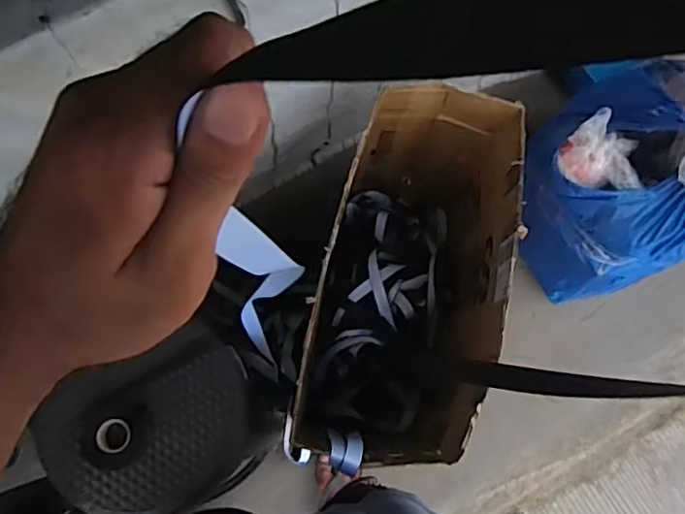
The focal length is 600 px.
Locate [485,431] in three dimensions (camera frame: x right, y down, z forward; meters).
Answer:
(0.346, 0.421, 1.446)

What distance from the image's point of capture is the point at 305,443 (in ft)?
4.200

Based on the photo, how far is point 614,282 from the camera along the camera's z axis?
52.24 inches

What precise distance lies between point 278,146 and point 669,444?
1.349 meters

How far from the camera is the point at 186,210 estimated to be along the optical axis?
0.582ft

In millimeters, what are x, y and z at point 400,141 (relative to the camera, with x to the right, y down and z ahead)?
(117, -235, 1213)

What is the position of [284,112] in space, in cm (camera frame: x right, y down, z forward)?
(-9.8, -24.5, 101.4)

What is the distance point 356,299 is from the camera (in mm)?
1237

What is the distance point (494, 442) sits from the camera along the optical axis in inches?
57.64

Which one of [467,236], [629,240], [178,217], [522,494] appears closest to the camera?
[178,217]

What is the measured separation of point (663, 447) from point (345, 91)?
1316 millimetres

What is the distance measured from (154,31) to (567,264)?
1.023 m

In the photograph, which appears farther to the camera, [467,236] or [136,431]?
[467,236]

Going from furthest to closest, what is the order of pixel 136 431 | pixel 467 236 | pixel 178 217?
1. pixel 467 236
2. pixel 136 431
3. pixel 178 217

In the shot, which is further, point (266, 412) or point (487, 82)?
point (487, 82)

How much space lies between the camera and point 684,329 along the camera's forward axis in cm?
153.9

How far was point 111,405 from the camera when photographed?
2.899ft

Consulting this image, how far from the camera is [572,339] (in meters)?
1.556

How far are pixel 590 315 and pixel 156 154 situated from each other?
1.553 m

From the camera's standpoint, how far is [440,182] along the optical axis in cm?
147.8

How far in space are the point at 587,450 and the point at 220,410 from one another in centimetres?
109.8

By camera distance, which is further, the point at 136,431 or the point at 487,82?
the point at 487,82

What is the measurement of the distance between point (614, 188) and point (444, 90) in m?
0.388
